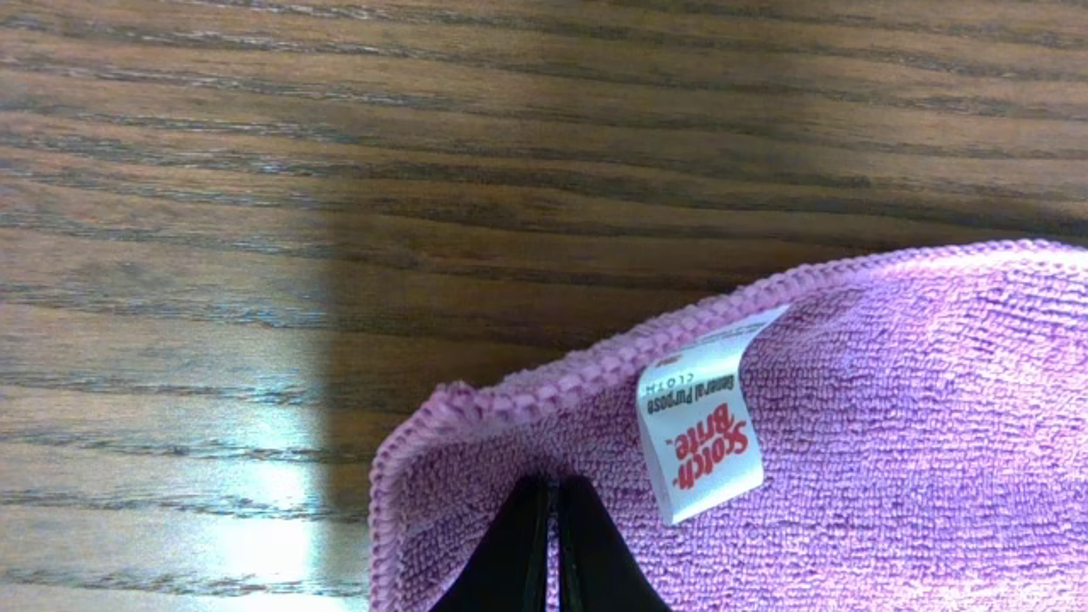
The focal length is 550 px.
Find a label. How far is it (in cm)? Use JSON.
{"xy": [701, 444], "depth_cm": 9.1}
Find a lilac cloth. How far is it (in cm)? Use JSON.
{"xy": [915, 371], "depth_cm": 9.8}
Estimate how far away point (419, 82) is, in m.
0.084
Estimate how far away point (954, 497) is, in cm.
10.3
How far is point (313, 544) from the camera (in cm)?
9.3
